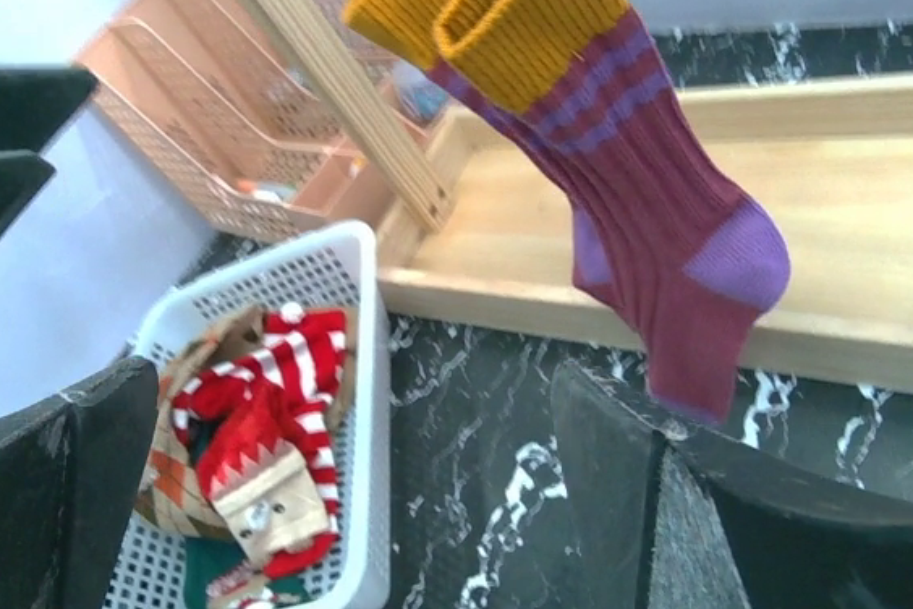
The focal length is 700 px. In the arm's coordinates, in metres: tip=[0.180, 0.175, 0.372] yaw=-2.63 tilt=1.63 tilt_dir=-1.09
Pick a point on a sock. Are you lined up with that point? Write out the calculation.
Sock: at (680, 250)
Going straight down, the gripper lands: below the picture
Offset right in the picture ≈ 0.078 m
Offset up in the picture ≈ 0.143 m
Picture right, in the arm's axes = (cos(yaw), sin(yaw)) = (cos(-2.63), sin(-2.63)) = (-0.872, -0.490)
Picture up, in the arm's axes = (-sin(yaw), cos(yaw)) = (0.490, -0.872)
Move = offset right × picture right + offset up × picture up = 0.078 × (-0.872, -0.490) + 0.143 × (0.490, -0.872) = (0.002, -0.163) m
Goal = tip + move = (0.180, 0.175) + (0.002, -0.163) = (0.182, 0.012) m
Distance to move = √(0.002² + (-0.163)²) = 0.163 m
Lined up (within 0.02 m)? 0.163 ≥ 0.02, so no
